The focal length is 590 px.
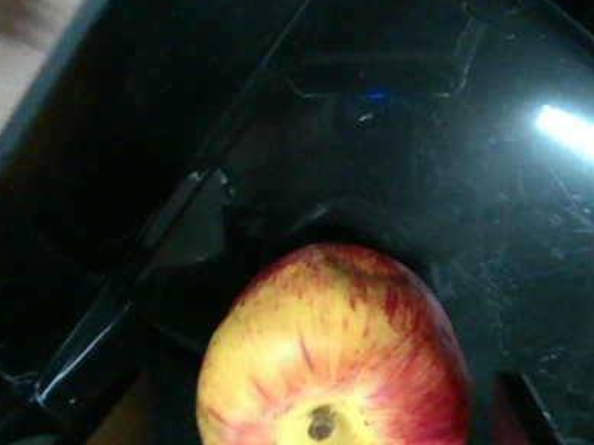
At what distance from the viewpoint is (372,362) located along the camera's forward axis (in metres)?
0.135

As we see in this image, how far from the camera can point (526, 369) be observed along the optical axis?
0.199m

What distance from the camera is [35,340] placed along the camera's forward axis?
7.50 inches

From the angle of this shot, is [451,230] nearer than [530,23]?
No

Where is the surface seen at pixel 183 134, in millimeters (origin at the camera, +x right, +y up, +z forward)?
(-33, 26, 177)

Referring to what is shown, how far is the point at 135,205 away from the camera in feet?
0.607

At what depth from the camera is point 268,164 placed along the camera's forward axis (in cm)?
19.4

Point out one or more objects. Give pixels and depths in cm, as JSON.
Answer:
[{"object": "apple", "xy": [331, 391], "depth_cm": 13.6}]

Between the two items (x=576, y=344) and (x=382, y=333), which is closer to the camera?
(x=382, y=333)

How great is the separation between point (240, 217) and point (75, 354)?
8.0 centimetres

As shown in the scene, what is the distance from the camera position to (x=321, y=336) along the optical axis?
137 millimetres

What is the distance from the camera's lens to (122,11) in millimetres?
96

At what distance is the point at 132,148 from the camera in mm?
148

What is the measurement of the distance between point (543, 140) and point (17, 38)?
175 millimetres

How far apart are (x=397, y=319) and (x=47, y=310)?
0.103 meters

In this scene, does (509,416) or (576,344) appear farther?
(576,344)

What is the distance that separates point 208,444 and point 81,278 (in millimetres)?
68

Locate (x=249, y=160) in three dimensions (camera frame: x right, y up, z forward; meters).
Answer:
(-0.015, 0.021, 0.195)
